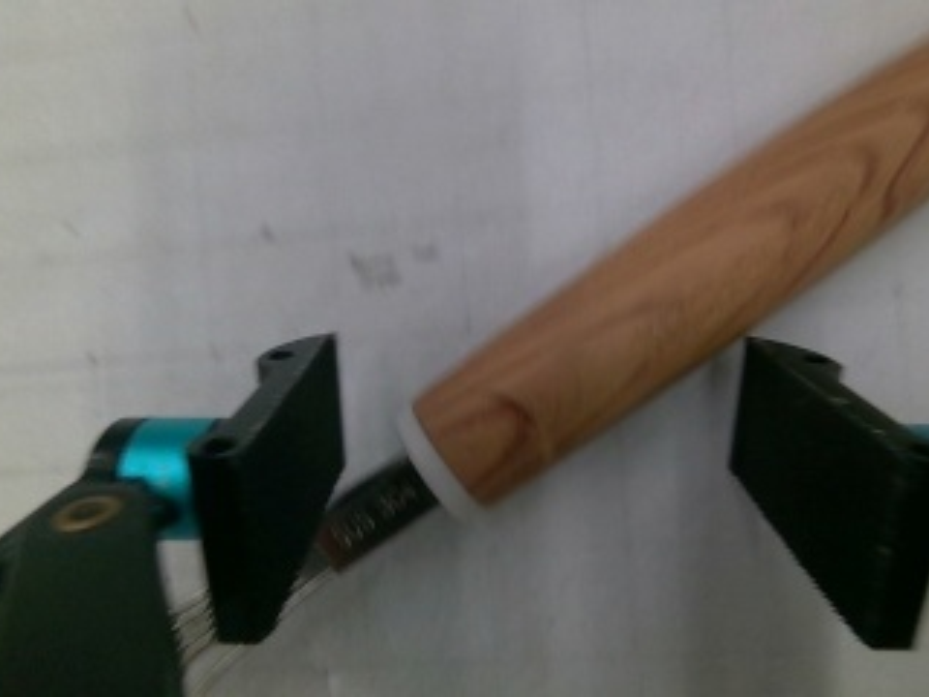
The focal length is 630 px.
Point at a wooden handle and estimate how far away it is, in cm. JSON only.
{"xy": [796, 207], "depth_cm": 8.6}
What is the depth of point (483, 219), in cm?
10.7
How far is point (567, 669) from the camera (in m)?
0.105
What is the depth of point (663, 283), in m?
0.086
